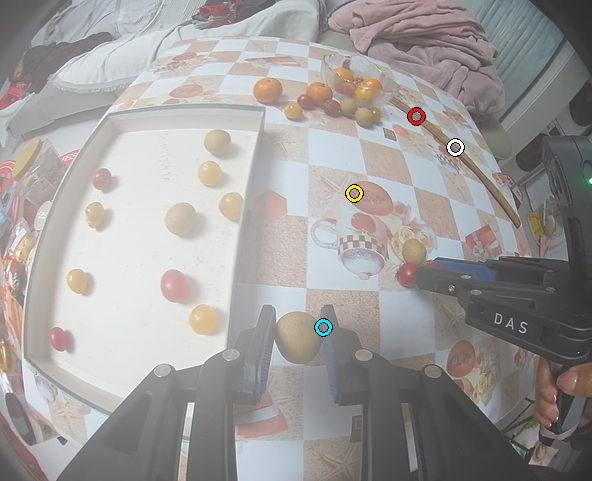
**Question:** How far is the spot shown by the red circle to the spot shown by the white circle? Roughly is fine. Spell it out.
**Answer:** Three inches

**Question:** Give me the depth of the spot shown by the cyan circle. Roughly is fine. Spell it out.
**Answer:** Four inches

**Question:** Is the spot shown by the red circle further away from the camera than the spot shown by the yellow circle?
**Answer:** Yes

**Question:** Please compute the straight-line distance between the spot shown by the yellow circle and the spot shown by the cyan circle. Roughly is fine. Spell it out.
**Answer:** Six inches

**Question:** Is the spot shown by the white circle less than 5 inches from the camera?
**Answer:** No

